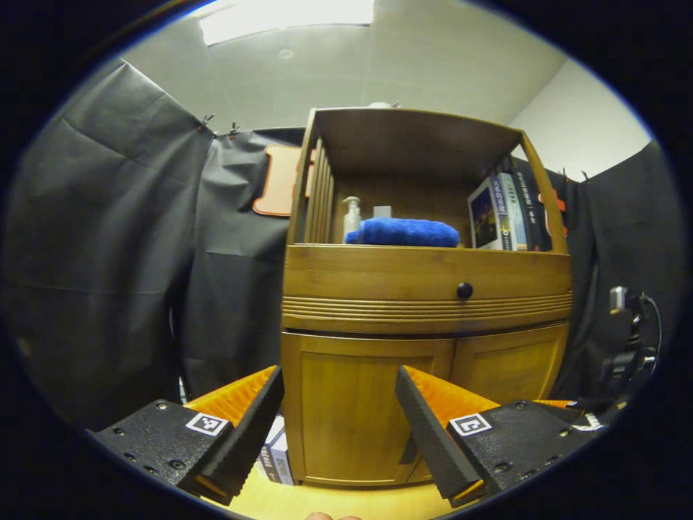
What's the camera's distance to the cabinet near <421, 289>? 31.5 centimetres
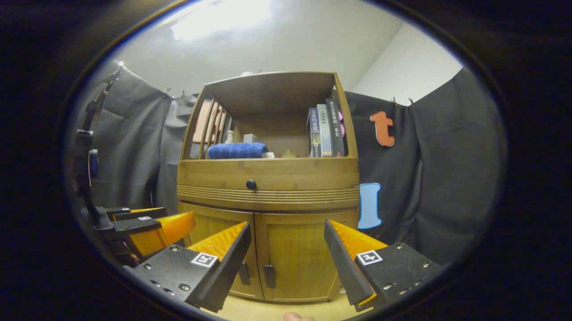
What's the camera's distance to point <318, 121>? 51.1 centimetres
